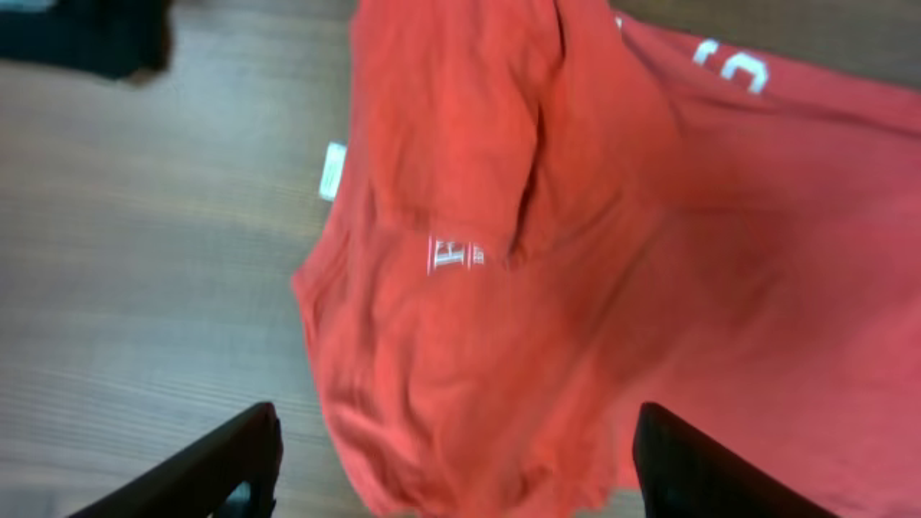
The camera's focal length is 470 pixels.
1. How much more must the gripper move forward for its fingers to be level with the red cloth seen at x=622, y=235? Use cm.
22.5 centimeters
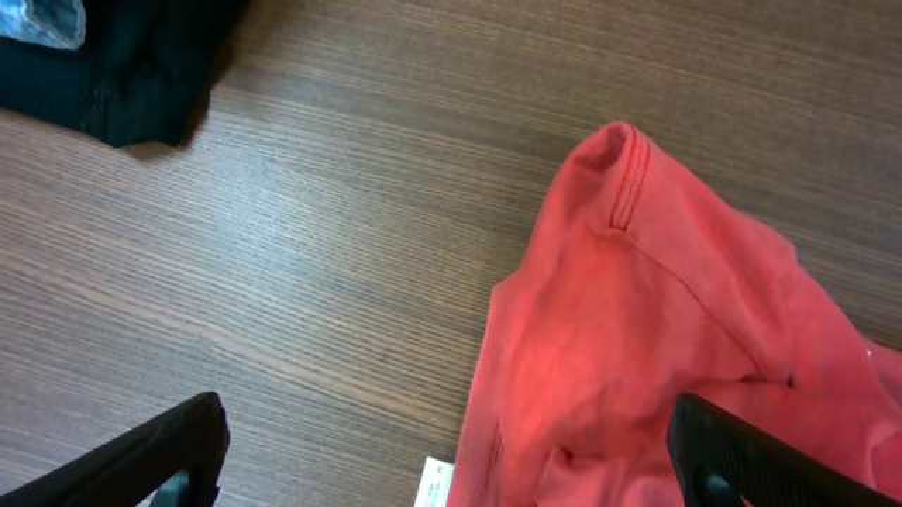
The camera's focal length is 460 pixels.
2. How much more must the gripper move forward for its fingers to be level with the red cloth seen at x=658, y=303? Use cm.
9.9 centimeters
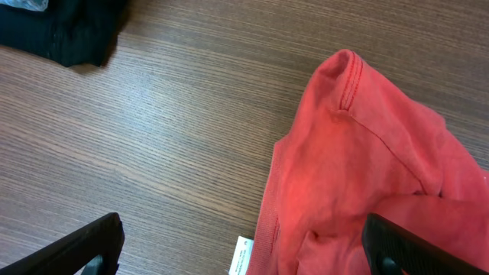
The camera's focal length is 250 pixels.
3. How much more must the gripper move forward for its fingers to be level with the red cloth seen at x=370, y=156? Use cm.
9.8 centimeters
